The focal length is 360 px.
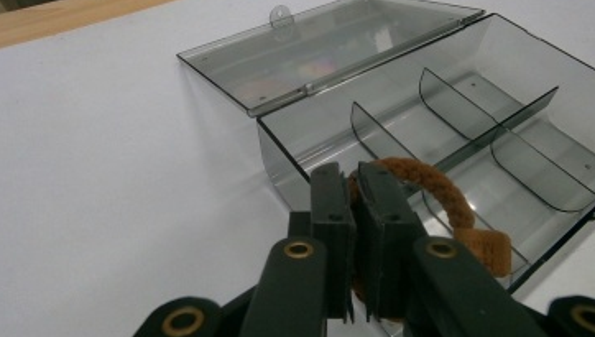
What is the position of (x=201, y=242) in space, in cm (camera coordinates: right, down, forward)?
(-4.8, 3.7, 17.9)

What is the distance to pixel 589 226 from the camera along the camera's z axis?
7.27 inches

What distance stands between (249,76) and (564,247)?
21.7 centimetres

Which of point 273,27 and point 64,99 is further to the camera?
point 273,27

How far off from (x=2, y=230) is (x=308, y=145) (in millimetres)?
162

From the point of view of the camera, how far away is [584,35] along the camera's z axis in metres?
0.296

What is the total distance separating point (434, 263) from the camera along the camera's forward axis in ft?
0.214

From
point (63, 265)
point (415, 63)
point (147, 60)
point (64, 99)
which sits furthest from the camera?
point (147, 60)

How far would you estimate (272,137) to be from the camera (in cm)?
16.1

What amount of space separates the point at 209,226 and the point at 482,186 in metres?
0.152

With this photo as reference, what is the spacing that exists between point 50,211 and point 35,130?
0.065 metres

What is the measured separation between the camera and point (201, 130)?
22.4 cm

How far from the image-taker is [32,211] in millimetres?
190

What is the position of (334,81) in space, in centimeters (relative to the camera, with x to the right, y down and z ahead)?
(1.9, -4.5, 18.5)

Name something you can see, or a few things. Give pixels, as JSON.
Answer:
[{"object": "brown hair tie", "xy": [447, 201]}]

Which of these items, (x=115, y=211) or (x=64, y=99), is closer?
(x=115, y=211)

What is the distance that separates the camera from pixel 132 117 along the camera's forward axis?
23.1 cm

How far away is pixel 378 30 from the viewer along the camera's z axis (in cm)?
28.5
